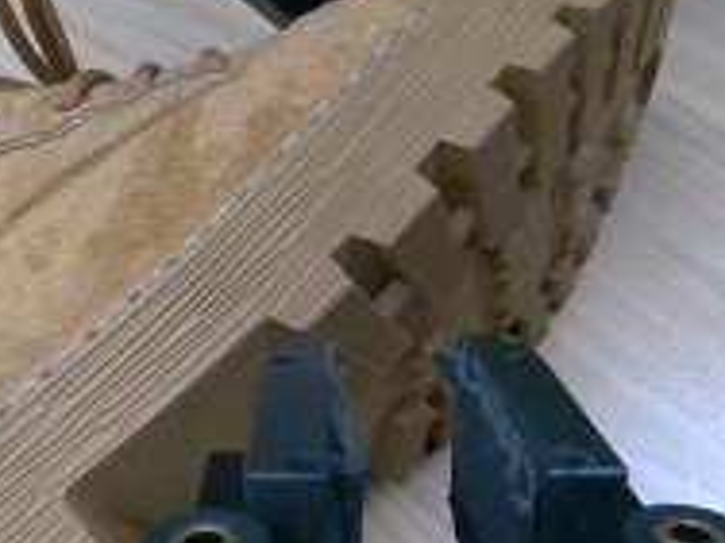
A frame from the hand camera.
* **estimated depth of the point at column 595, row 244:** 10 inches
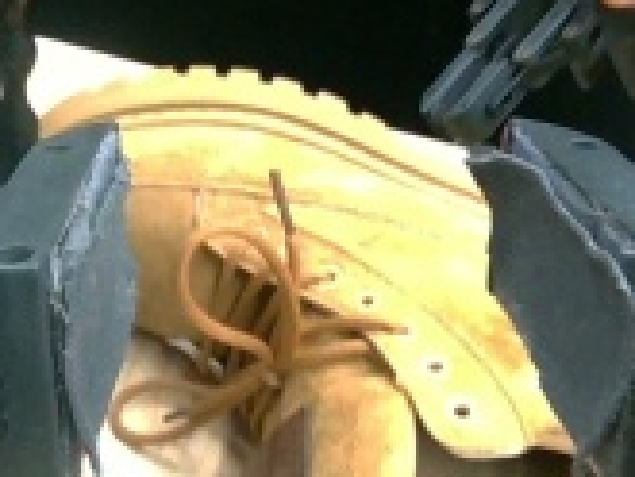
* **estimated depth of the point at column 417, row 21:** 46 inches
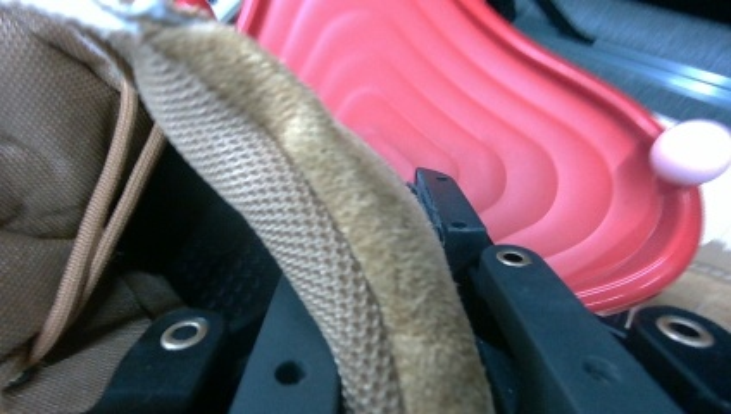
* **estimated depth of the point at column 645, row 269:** 7 inches
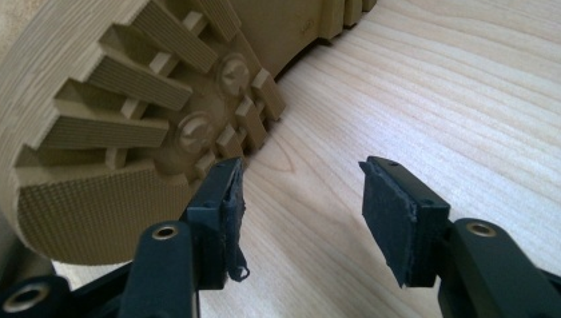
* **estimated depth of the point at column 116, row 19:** 3 inches
